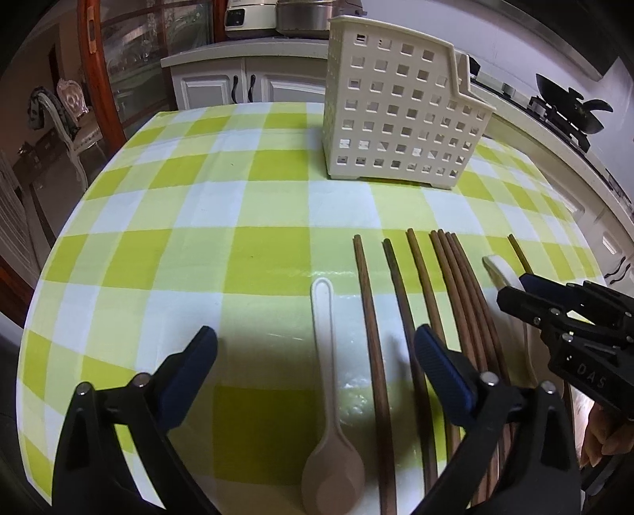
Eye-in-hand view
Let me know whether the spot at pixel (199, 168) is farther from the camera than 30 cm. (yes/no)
no
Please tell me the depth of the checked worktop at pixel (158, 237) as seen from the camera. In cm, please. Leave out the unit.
16.9
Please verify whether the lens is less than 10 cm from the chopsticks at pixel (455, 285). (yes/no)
no
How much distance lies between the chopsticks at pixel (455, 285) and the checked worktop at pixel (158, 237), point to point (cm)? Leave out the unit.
23.5
